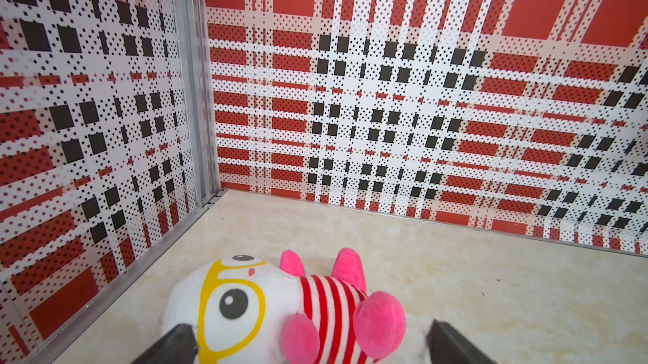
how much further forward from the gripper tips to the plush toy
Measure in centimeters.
It's 6.4 centimetres.
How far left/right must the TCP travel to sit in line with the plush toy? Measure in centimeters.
3.4 centimetres to the left, approximately.
